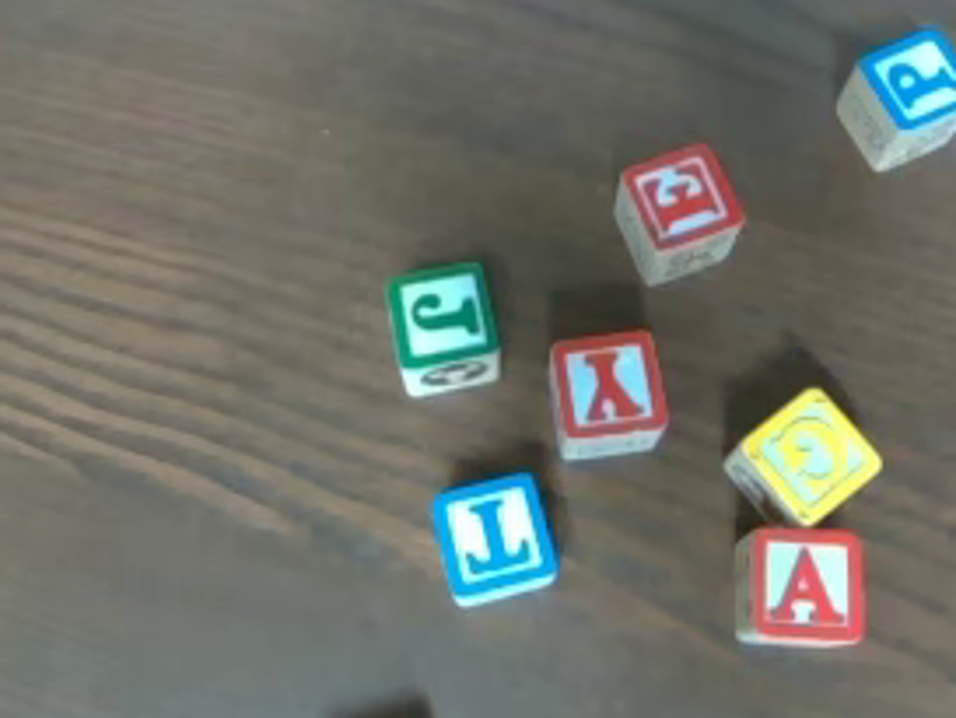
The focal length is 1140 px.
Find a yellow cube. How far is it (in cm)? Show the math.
Pixel: (800, 464)
Endpoints: (754, 502), (849, 425)
Apparent size = √((849 - 754)² + (502 - 425)²) = 122 px
Physical size ≈ 3.5 cm
Distance = focal length · physical size / apparent size = 1140 · 3.5 / 122 = 32.7 cm
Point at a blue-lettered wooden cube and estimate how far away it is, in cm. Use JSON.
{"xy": [912, 96], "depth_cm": 36.0}
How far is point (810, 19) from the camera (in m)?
0.41
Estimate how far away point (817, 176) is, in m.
0.39
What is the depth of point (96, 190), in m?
0.39
